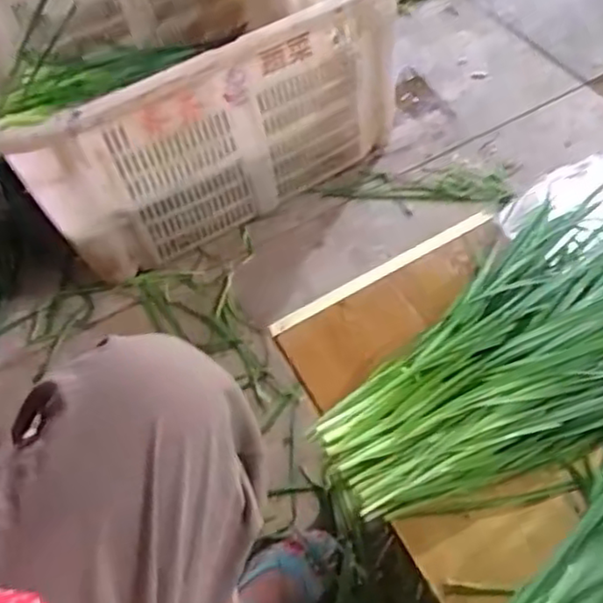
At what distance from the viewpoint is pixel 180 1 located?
1.331 meters

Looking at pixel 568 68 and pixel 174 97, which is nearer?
pixel 174 97

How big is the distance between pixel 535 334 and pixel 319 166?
2.172ft

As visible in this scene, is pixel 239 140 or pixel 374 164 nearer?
pixel 239 140

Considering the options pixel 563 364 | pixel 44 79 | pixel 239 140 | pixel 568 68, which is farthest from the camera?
pixel 568 68

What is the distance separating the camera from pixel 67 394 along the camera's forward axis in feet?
1.492

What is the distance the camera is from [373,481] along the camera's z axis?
60.0 centimetres

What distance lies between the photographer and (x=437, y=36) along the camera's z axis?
1530mm

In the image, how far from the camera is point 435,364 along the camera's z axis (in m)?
0.646

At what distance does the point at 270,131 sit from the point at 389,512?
674 mm

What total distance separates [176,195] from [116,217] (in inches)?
3.93

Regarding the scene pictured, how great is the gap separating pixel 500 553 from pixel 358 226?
69.5 centimetres

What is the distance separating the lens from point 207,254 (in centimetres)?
119.8

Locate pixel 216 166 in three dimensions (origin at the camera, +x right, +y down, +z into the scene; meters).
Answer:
(-0.130, -0.214, 1.062)

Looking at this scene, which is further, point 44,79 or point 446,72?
point 446,72

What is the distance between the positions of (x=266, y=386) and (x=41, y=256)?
1.623ft

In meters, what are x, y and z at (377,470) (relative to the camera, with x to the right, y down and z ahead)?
(0.070, 0.152, 0.602)

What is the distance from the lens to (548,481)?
24.03 inches

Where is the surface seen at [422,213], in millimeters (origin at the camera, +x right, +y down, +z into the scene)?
(221, -160, 1183)

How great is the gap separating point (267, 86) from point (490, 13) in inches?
32.22

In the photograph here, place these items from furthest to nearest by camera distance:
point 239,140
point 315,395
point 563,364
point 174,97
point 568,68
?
1. point 568,68
2. point 239,140
3. point 174,97
4. point 315,395
5. point 563,364

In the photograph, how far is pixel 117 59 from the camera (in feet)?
4.216

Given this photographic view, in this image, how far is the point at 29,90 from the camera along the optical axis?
1.231m
